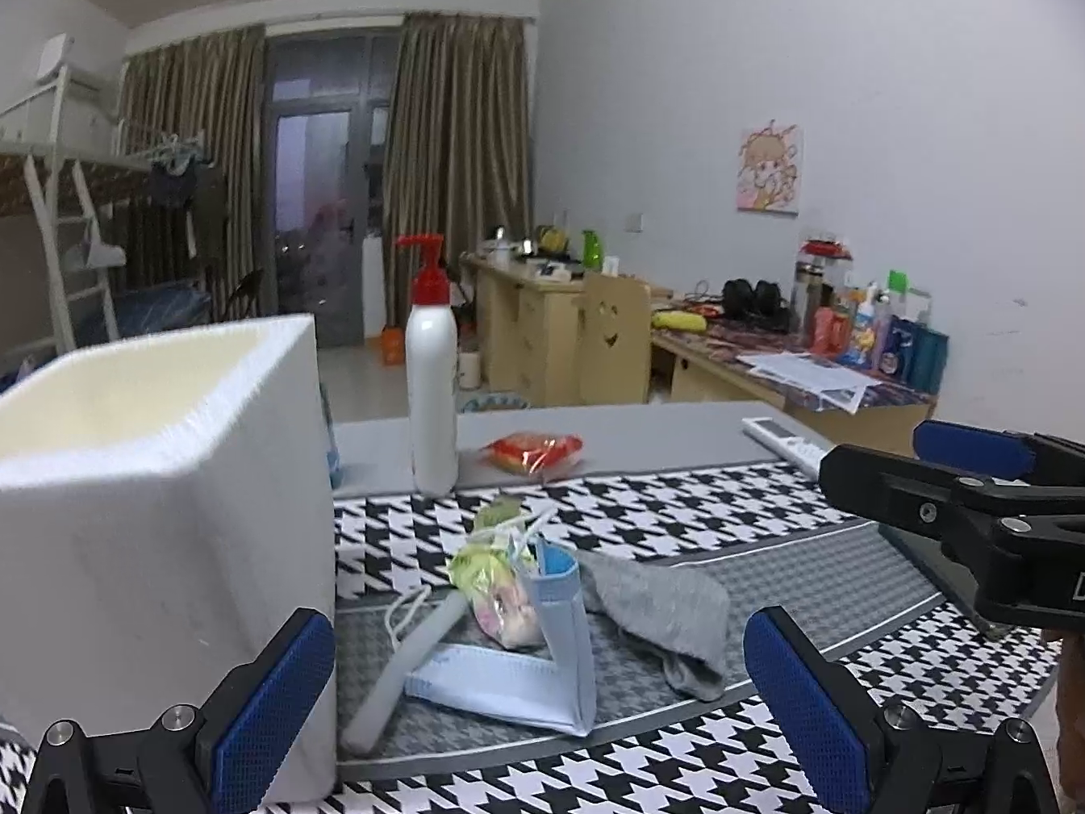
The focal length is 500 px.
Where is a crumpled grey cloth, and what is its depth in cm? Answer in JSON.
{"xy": [664, 615], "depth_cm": 24.3}
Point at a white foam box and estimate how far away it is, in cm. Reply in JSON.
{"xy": [123, 519], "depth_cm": 8.5}
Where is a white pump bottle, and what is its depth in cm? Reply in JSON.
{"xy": [431, 381], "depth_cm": 34.3}
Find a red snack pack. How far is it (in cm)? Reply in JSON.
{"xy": [535, 450], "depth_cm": 41.9}
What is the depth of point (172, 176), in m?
1.790
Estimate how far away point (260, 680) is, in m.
0.073
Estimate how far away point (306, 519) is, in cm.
19.7
